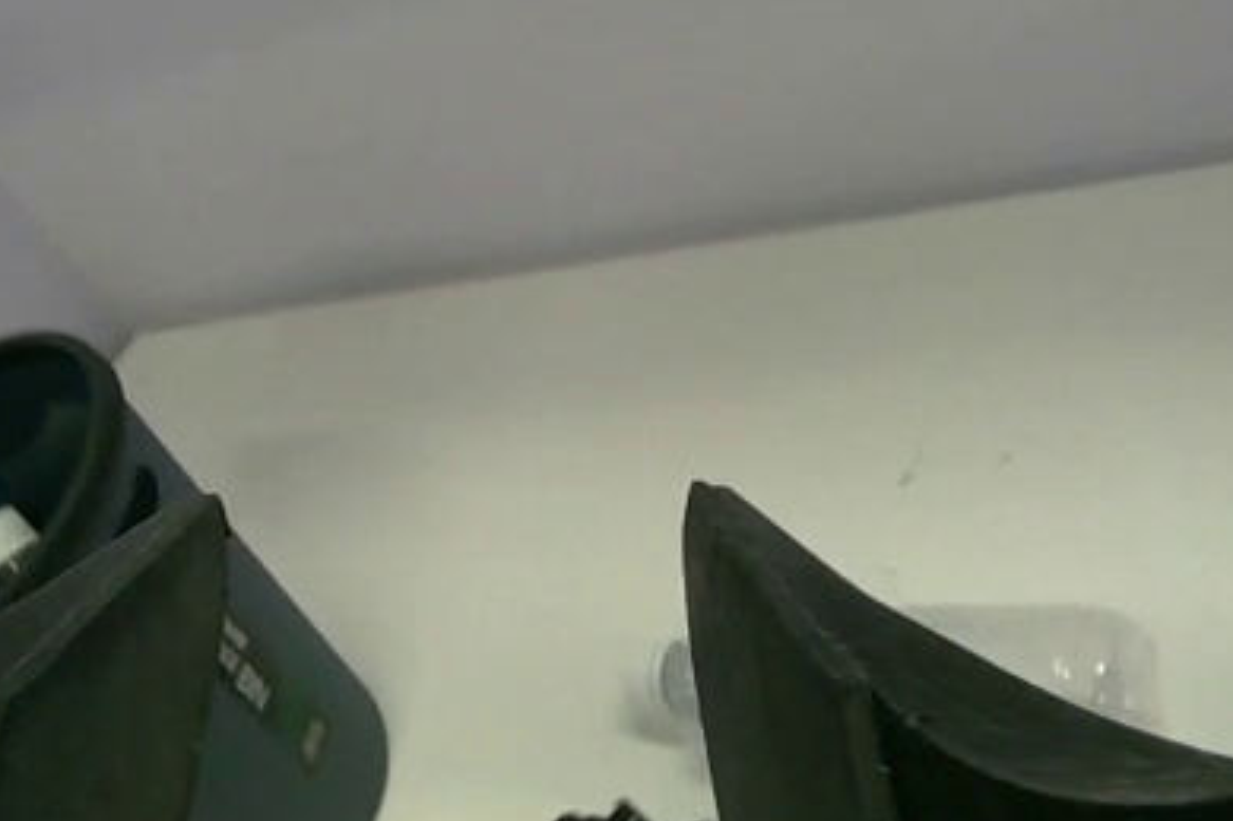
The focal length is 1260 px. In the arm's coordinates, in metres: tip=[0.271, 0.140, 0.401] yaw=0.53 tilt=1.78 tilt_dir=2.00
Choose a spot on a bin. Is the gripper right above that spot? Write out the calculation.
Bin: at (283, 765)
Going straight down, the gripper lands: below the image
Error right in the image ≈ -0.241 m
Error up in the image ≈ 0.219 m
Image right, in the arm's axes = (cos(yaw), sin(yaw)) = (cos(0.53), sin(0.53)) = (0.863, 0.506)
Image up, in the arm's axes = (-sin(yaw), cos(yaw)) = (-0.506, 0.863)
Move = error right · image right + error up · image up = -0.241 · (0.863, 0.506) + 0.219 · (-0.506, 0.863) = (-0.319, 0.067) m
New position = tip + move = (0.271, 0.140) + (-0.319, 0.067) = (-0.048, 0.207) m
Distance to move = √((-0.319)² + 0.067²) = 0.326 m
Lined up (within 0.02 m)? 0.326 ≥ 0.02, so no
